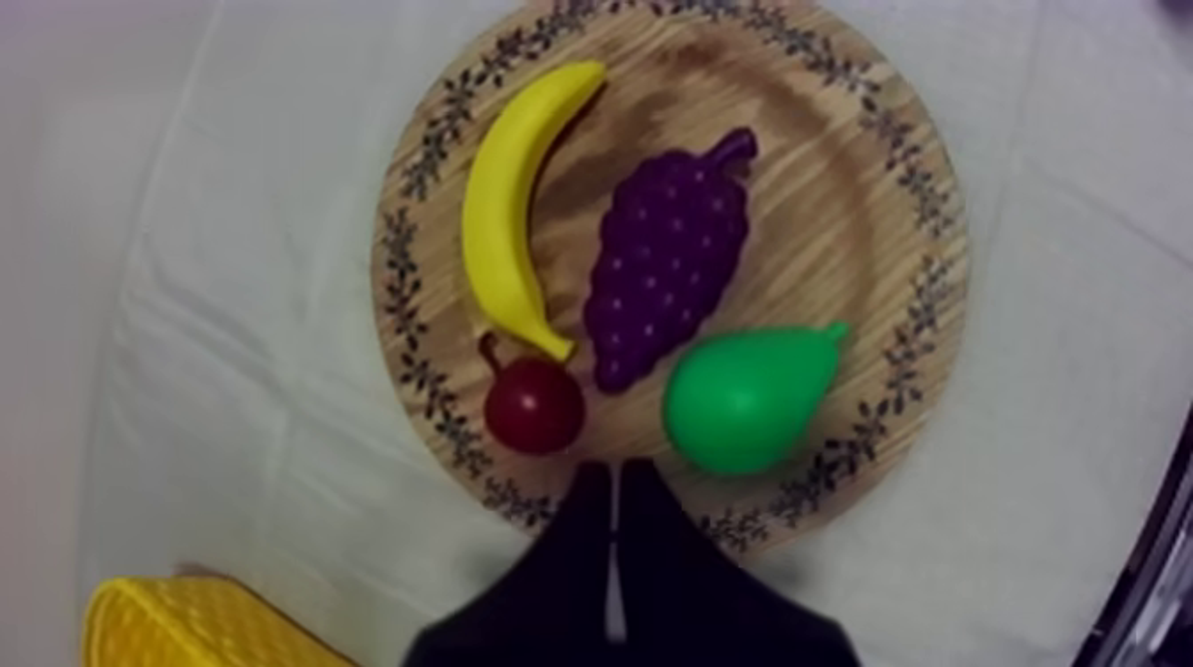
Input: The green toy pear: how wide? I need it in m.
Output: about 0.074 metres
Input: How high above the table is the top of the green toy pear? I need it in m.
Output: about 0.061 metres
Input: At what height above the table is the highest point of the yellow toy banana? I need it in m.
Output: about 0.039 metres
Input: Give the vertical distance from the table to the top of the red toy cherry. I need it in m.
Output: about 0.047 metres
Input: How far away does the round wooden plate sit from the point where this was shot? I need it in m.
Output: about 0.329 metres
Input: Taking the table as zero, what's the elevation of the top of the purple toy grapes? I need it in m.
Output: about 0.055 metres
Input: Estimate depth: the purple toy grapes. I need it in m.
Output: about 0.302 metres
